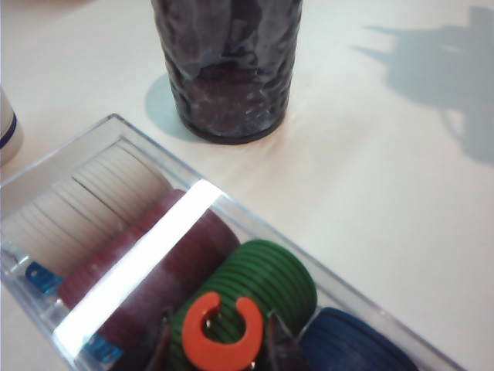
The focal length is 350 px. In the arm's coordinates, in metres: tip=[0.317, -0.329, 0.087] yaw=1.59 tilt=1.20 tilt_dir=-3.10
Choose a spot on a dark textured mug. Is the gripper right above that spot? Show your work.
Dark textured mug: at (228, 65)
Spot straight below the gripper: (222, 335)
Error right in the image ≈ -0.005 m
Error up in the image ≈ 0.120 m
Image right, in the arm's axes = (cos(yaw), sin(yaw)) = (cos(1.59), sin(1.59)) = (-0.019, 1.000)
Image up, in the arm's axes = (-sin(yaw), cos(yaw)) = (-1.000, -0.019)
Move = error right * image right + error up * image up = -0.005 * (-0.019, 1.000) + 0.120 * (-1.000, -0.019) = (-0.120, -0.007) m
Target = tip + move = (0.317, -0.329) + (-0.120, -0.007) = (0.197, -0.336) m
Distance to move = sqrt((-0.120)^2 + (-0.007)^2) = 0.120 m
Lined up (within 0.02 m)? 0.120 >= 0.02, so no
